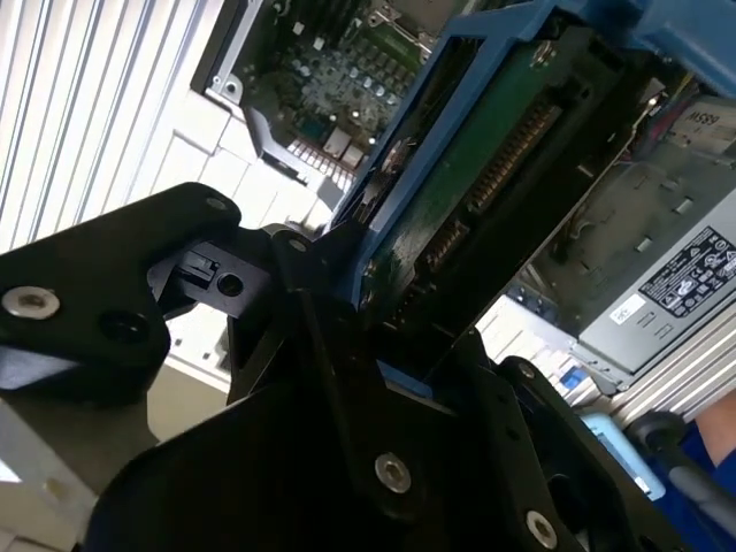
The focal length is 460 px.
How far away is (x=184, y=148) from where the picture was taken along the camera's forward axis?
0.486 metres

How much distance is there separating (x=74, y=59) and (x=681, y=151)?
22.36 inches

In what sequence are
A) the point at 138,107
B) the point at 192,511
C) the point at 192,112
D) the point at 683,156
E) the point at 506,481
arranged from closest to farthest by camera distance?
the point at 192,511, the point at 506,481, the point at 192,112, the point at 683,156, the point at 138,107

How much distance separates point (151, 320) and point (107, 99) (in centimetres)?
49.3

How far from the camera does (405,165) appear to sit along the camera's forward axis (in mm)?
150

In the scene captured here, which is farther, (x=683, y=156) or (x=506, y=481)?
(x=683, y=156)

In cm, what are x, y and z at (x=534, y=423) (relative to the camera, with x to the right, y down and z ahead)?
(4.1, 3.7, 11.1)

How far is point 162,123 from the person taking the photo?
0.474 m

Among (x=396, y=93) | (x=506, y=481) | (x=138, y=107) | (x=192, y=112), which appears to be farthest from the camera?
(x=138, y=107)

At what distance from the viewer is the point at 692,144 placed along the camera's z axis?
36.5cm

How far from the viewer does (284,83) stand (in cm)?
42.7

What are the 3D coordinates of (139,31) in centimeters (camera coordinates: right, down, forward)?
(-21.9, -23.5, 43.7)

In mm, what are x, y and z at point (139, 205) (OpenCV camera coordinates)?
(-48, -15, 97)

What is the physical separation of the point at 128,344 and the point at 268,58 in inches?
15.72

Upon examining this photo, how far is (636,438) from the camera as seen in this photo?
635mm

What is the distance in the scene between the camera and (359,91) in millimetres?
427

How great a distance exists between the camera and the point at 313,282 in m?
0.106

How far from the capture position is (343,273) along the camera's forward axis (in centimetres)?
13.9

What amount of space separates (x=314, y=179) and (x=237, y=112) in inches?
2.69

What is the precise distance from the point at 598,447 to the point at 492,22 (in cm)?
11.5

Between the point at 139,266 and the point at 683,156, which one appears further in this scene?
the point at 683,156

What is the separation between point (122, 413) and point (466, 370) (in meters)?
0.071

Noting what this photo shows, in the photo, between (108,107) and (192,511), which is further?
(108,107)
